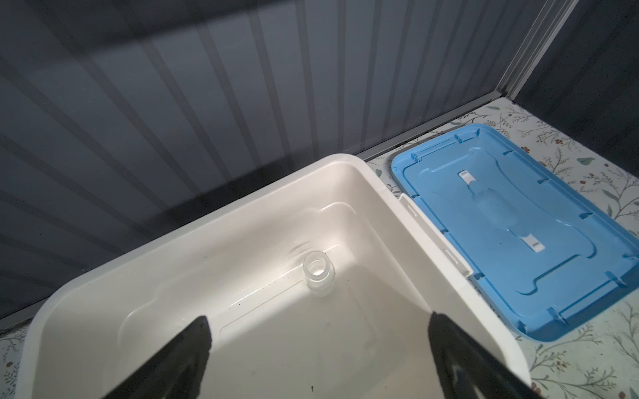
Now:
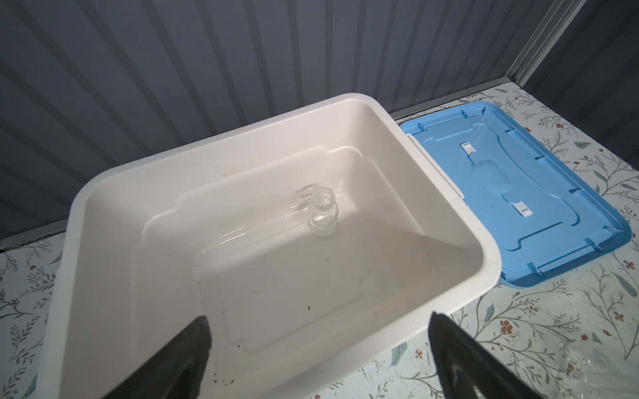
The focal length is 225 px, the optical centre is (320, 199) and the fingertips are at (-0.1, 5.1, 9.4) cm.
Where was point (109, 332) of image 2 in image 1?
out of view
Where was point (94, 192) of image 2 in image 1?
[54, 312]
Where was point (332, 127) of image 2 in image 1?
[320, 189]
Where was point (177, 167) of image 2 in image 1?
[150, 263]
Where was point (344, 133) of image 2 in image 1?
[333, 192]
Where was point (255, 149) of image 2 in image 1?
[236, 228]
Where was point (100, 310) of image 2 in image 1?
out of view
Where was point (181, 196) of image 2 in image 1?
[159, 287]
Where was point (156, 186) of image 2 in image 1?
[129, 284]
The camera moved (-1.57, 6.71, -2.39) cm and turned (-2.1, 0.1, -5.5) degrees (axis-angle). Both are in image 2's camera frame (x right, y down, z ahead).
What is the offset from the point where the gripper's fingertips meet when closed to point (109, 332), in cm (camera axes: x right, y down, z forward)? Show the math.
Match in image 1: out of view, so can't triangulate
Estimated depth ≈ 18.1 cm
Right of the camera ≈ -17.1 cm
Down from the camera ≈ 10.1 cm
From the fingertips = (right, down, depth) - fingertips = (-17.1, 10.1, 18.1) - (-0.1, 5.1, 9.4) = (-17.0, 5.0, 8.7) cm
Would closing now pinch that exact spot? no
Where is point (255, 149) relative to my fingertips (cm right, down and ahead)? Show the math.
Match in image 1: (236, 228)
Lens distortion: small, but non-square pixels can throw off triangulation
Estimated depth ≈ 26.8 cm
Right of the camera ≈ -7.7 cm
Down from the camera ≈ -5.5 cm
From the fingertips = (right, down, depth) - fingertips = (-7.7, -5.5, 26.8) - (-0.1, 5.1, 9.4) = (-7.6, -10.6, 17.4) cm
Would closing now pinch that exact spot? no
